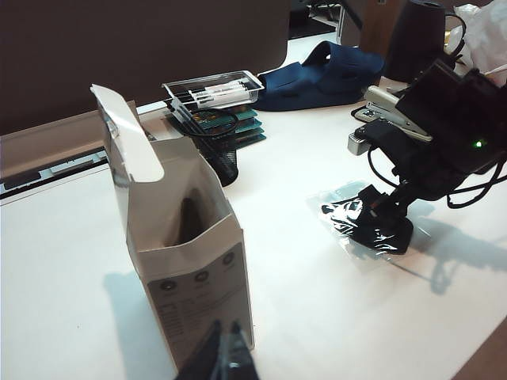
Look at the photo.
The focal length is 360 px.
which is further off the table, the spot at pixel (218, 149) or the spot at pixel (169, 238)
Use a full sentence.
The one that's higher is the spot at pixel (169, 238).

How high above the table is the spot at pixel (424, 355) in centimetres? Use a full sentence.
Measured up from the table, the spot at pixel (424, 355) is at 0 cm.

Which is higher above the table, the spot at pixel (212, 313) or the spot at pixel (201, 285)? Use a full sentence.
The one that's higher is the spot at pixel (201, 285).

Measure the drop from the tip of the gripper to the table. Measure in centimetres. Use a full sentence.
The fingertips are 27 cm off the table.

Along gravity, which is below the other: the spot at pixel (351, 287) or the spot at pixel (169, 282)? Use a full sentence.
Of the spot at pixel (351, 287) and the spot at pixel (169, 282), the spot at pixel (351, 287) is lower.

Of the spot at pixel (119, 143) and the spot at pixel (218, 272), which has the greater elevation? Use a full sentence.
The one that's higher is the spot at pixel (119, 143).

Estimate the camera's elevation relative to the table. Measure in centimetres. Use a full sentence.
The lens's height over the table is 36 cm.

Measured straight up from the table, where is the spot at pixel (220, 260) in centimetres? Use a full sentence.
Relative to the table, the height of the spot at pixel (220, 260) is 16 cm.

